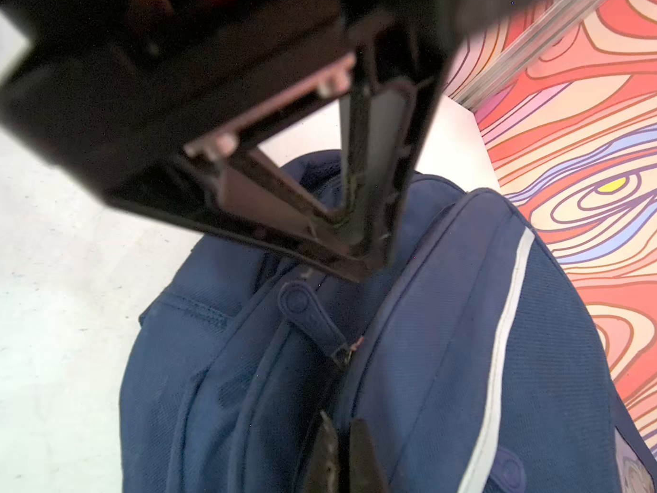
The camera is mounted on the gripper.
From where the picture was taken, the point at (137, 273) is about 188 millimeters away.
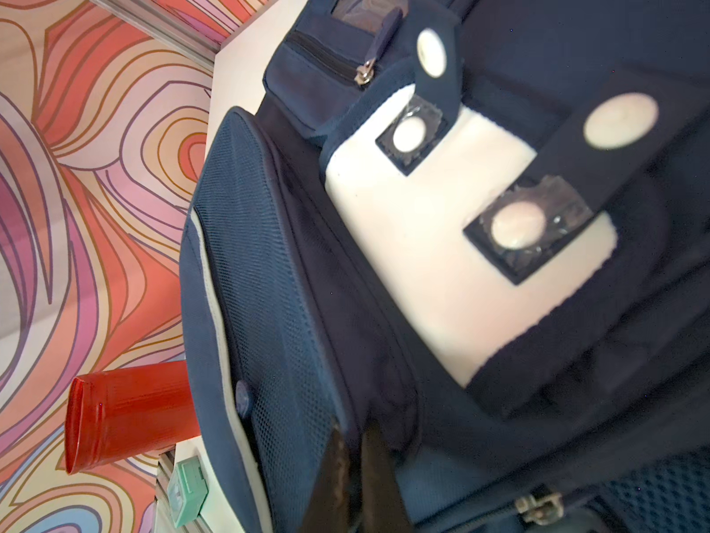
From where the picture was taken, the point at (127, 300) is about 519 millimeters away.
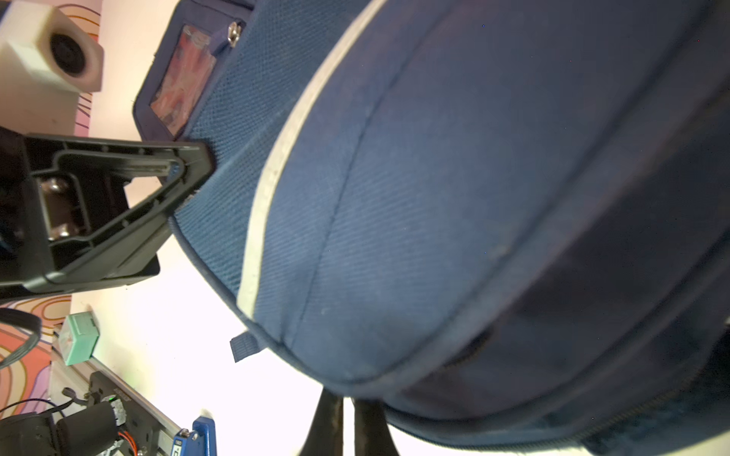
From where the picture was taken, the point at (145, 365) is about 375 millimeters away.
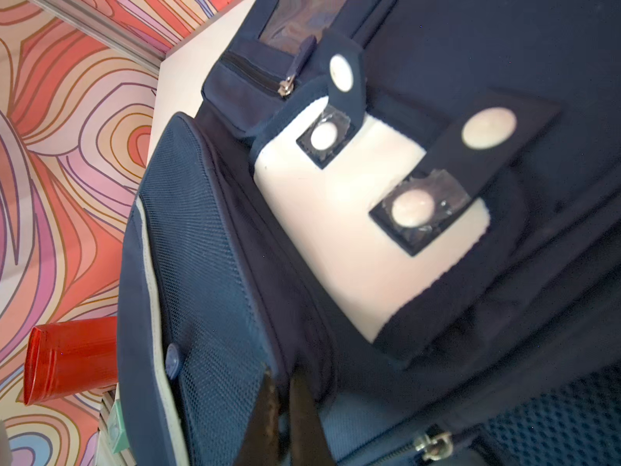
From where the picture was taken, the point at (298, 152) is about 137 millimeters away.
